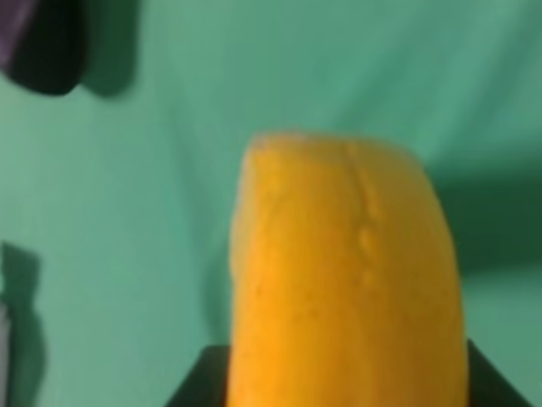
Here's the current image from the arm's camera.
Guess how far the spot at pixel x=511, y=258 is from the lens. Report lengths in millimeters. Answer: 221 mm
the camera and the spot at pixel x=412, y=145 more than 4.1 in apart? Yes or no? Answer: Yes
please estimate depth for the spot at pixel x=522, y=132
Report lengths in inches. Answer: 8.5 in
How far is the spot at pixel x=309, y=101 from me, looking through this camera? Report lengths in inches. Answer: 10.2 in
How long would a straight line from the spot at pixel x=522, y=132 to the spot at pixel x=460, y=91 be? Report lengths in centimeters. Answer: 2.3 cm
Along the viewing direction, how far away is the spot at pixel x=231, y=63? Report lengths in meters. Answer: 0.277 m
